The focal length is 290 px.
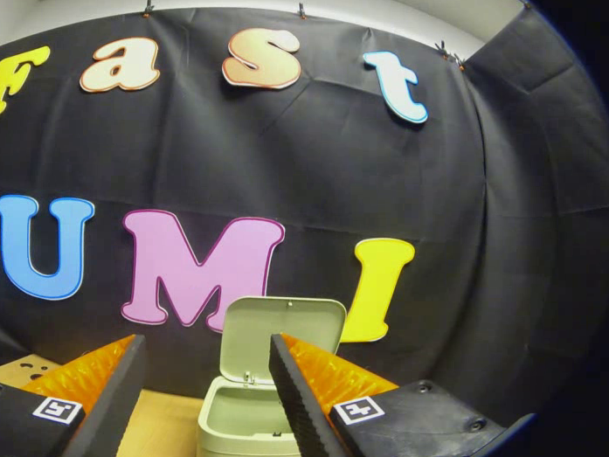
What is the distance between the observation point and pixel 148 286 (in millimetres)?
528

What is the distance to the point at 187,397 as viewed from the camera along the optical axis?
626mm

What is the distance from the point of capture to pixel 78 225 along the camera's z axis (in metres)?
0.475

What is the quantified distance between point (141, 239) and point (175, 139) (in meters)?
0.264

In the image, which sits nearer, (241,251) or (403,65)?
(241,251)

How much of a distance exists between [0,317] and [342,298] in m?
1.005

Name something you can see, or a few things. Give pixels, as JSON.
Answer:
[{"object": "bin", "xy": [239, 446]}]

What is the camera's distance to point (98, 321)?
51.6cm

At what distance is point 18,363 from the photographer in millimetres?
431

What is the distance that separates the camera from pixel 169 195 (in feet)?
1.752

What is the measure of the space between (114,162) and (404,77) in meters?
0.848

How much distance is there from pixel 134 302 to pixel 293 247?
0.384 m

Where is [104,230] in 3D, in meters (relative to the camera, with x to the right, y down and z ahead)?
(-0.431, 0.007, 0.499)

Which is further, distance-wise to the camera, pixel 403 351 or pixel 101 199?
pixel 403 351

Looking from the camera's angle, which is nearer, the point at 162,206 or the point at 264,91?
the point at 162,206

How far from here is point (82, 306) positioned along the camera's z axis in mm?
500

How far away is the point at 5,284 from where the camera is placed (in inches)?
16.28

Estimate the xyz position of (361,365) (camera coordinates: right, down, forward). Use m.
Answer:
(0.186, 0.409, 0.672)
